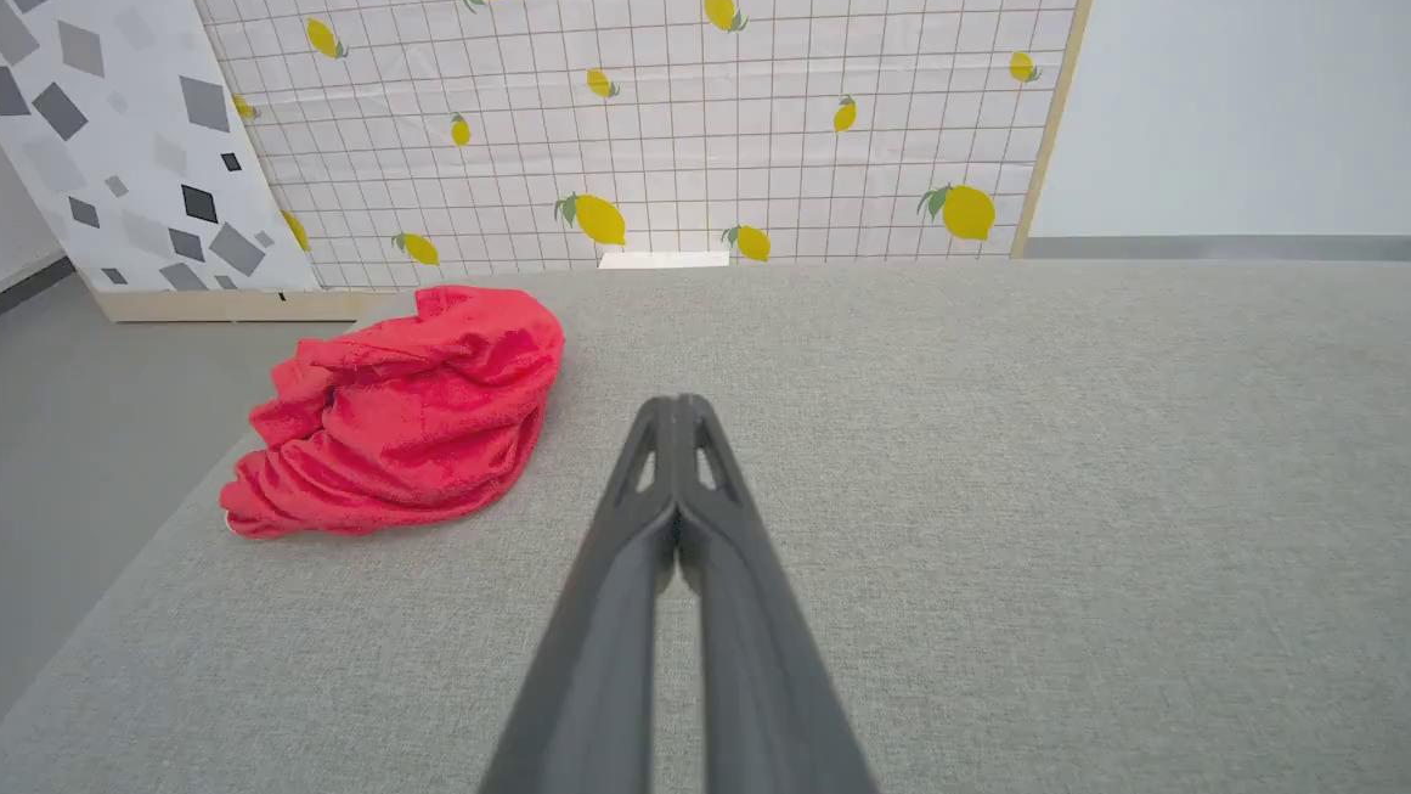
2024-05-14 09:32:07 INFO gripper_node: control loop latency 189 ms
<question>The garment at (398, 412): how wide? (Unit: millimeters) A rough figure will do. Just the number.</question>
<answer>103</answer>
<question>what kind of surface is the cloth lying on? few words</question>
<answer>grey fabric-covered surface</answer>
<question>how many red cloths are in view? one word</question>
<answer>one</answer>
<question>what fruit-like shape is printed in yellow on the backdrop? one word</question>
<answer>lemon</answer>
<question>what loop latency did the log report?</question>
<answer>189 ms</answer>
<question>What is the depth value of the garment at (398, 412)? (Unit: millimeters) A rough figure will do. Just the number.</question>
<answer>289</answer>
